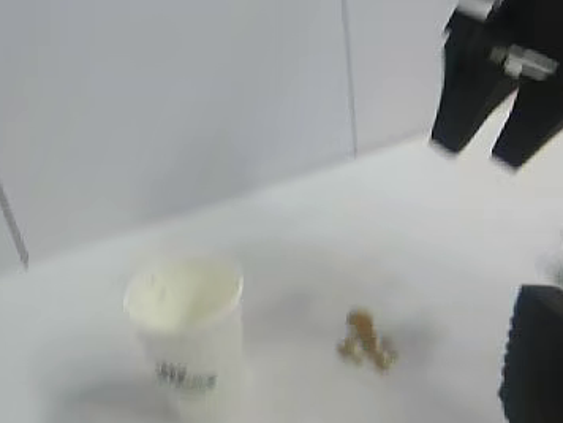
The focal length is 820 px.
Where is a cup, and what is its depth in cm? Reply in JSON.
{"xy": [184, 303], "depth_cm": 61.2}
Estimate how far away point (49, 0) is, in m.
0.691
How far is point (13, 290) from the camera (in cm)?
77.5
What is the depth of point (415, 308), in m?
0.662
